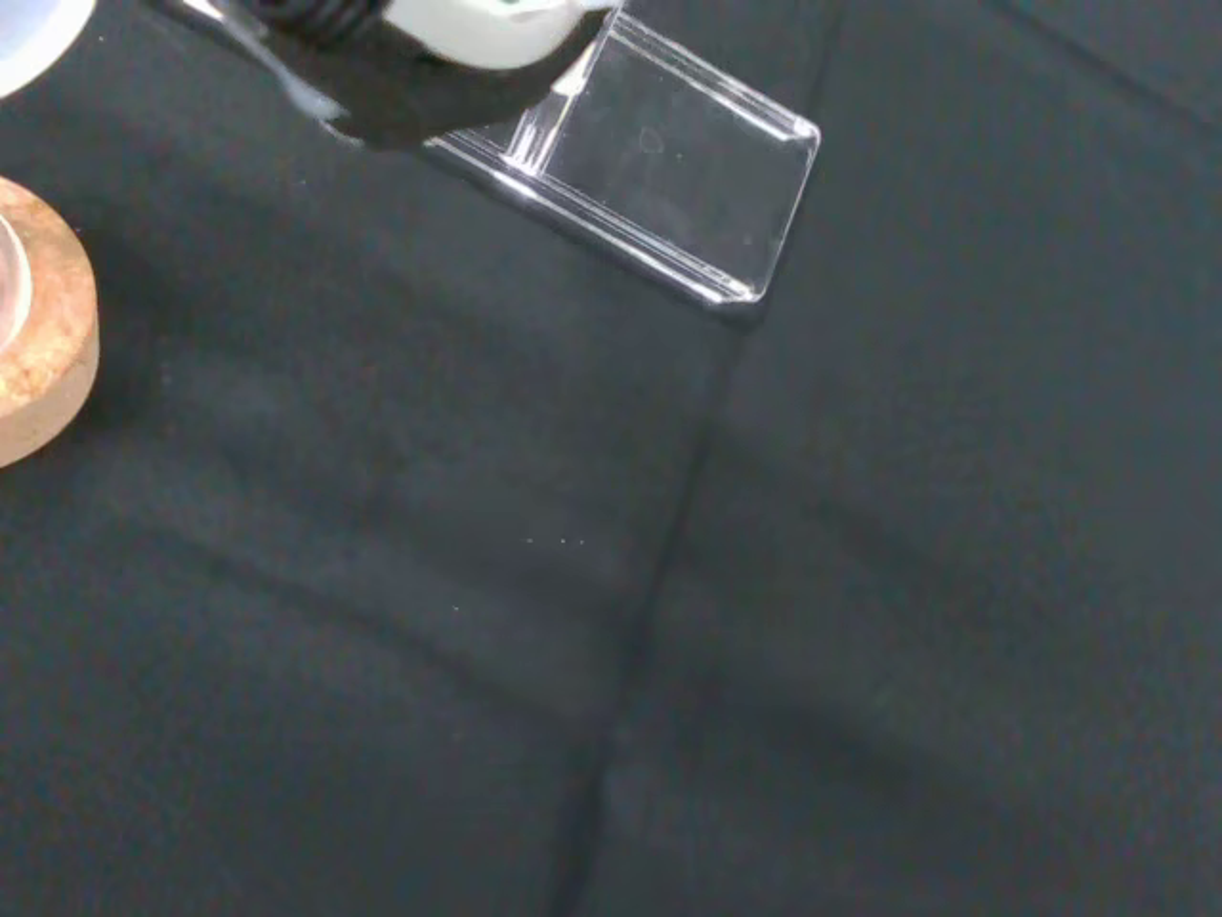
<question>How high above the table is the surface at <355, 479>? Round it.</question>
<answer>0cm</answer>
